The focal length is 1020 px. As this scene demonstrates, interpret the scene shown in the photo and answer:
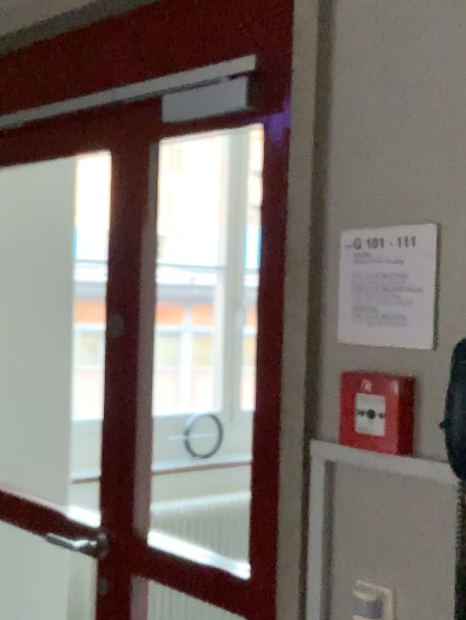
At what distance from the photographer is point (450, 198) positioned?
1.70 m

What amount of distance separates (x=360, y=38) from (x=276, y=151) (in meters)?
0.27

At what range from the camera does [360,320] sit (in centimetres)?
183

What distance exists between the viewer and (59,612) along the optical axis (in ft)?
12.6

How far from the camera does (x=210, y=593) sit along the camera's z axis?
2.18m

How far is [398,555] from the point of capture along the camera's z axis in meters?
1.77

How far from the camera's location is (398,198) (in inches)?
69.8

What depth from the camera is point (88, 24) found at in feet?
8.43

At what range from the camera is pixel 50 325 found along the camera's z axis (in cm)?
379

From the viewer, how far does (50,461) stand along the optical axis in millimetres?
3804

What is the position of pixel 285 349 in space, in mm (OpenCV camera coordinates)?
(99, 74, 1935)

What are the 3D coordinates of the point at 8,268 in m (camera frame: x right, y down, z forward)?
(-0.83, -0.15, 3.71)

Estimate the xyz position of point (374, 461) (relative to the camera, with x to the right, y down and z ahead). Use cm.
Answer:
(24, 26, 178)
